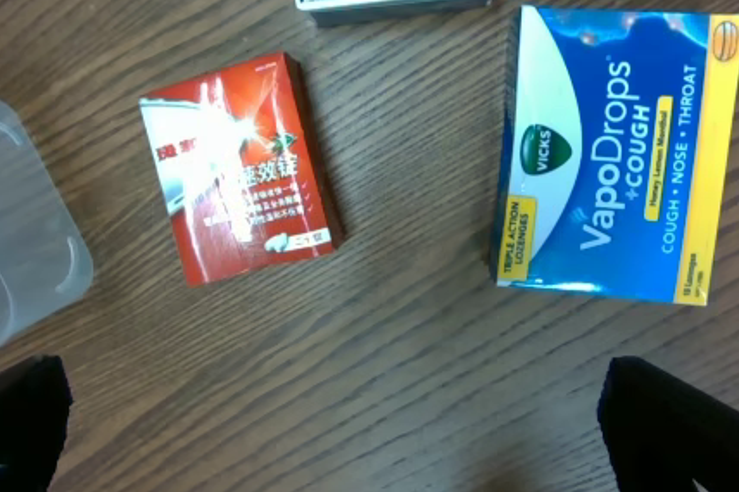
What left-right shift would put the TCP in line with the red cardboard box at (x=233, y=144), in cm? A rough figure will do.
Left by 4 cm
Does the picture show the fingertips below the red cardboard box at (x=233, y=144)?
Yes
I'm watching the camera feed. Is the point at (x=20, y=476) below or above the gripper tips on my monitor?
Below
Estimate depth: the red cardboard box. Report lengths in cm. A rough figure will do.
24 cm
